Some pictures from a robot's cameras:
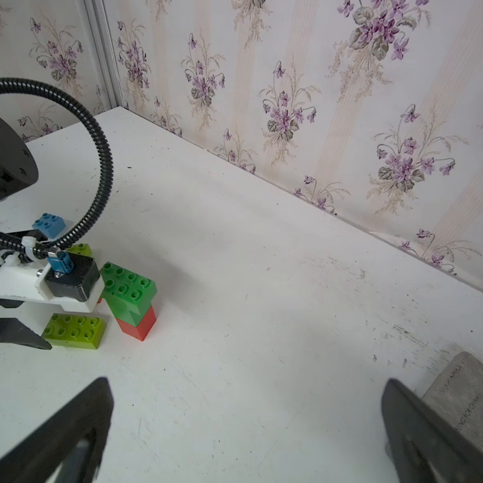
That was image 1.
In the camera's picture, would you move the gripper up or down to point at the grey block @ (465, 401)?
down
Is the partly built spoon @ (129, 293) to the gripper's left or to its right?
left
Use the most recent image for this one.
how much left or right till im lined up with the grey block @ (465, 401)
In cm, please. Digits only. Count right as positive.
25.1
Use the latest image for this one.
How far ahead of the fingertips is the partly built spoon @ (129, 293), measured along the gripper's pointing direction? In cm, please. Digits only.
17.2
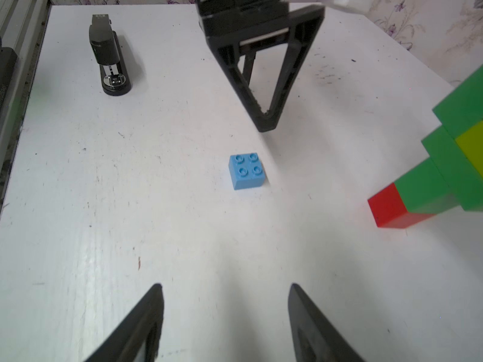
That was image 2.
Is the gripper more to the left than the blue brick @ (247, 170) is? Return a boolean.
true
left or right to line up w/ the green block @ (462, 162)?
right
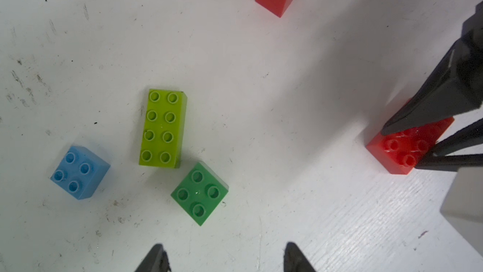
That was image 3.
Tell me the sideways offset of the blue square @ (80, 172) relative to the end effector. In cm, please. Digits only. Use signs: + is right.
-12.3
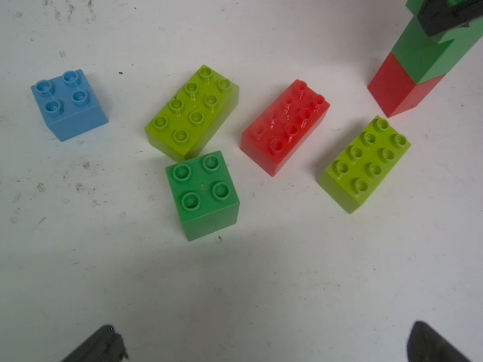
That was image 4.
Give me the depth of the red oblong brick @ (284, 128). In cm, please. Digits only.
20.0
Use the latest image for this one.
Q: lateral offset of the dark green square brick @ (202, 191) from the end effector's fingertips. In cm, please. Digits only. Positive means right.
-3.3
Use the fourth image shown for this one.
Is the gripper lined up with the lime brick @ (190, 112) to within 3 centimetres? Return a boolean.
false
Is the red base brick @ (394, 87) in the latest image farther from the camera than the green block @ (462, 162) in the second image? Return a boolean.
true
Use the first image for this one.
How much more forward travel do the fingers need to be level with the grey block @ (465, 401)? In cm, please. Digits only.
13.6
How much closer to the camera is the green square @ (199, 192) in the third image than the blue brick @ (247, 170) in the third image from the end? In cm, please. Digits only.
3.7
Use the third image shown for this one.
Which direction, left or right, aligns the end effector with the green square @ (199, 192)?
left
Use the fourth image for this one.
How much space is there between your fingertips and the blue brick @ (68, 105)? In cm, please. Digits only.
17.6
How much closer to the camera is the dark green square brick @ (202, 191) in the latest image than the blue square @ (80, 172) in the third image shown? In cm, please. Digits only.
5.2
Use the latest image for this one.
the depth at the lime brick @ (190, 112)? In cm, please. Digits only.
19.4
